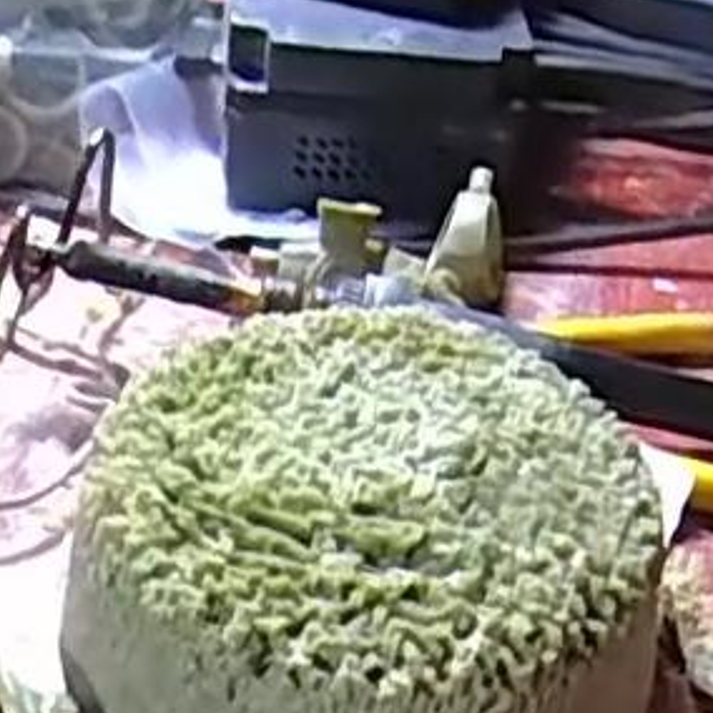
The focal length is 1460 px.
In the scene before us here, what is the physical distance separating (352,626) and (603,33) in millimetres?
244

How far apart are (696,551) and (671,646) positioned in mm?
33

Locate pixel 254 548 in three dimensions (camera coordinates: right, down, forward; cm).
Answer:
(-1.7, 3.2, 23.8)

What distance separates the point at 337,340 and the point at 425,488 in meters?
0.047

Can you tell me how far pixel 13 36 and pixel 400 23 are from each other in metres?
0.099

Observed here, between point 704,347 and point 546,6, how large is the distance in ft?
0.367

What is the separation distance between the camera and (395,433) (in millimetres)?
263

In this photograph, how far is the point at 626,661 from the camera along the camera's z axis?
244 mm

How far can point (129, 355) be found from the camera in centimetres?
35.0

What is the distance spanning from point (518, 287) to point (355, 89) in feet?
0.218

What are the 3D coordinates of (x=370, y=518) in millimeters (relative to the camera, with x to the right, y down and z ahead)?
(2, 27, 244)

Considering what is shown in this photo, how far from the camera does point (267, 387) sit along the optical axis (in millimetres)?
270

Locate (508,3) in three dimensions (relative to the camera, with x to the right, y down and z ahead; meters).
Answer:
(0.040, -0.092, 0.396)

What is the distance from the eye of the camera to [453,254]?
1.196 ft

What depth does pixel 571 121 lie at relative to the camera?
0.406 meters

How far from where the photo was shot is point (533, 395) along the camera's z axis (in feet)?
0.916

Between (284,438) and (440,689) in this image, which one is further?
(284,438)

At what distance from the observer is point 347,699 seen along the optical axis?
222mm

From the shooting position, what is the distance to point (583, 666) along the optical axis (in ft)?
0.768
